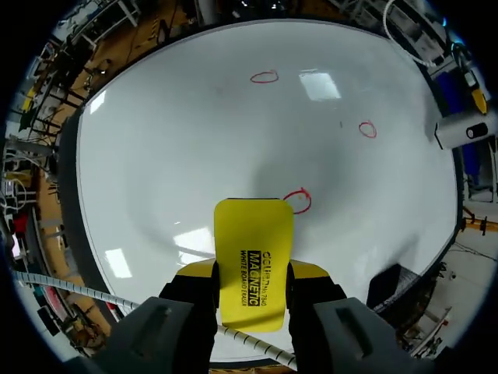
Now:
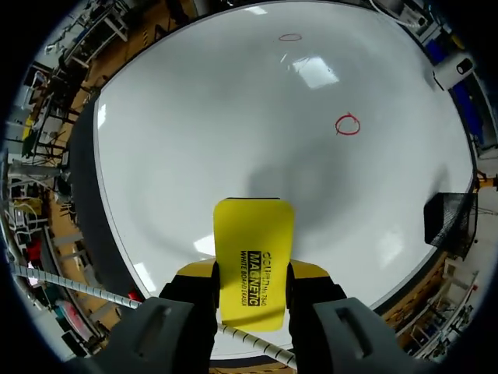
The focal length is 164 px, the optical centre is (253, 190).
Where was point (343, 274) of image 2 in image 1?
hidden
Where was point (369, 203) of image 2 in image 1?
hidden
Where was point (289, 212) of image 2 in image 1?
moved
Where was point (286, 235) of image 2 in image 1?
moved
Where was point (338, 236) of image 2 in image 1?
hidden
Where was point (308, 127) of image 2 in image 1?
hidden
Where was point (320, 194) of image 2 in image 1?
hidden
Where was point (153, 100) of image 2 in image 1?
[121, 141]
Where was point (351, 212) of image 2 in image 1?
hidden
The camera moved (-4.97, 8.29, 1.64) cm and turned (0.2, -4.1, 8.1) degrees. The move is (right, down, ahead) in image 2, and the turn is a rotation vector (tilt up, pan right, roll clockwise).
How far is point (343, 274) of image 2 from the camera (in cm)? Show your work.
Same point in image 1: hidden, so can't triangulate
Depth ≈ 15.9 cm
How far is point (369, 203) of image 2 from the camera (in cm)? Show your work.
Same point in image 1: hidden, so can't triangulate
Depth ≈ 15.7 cm
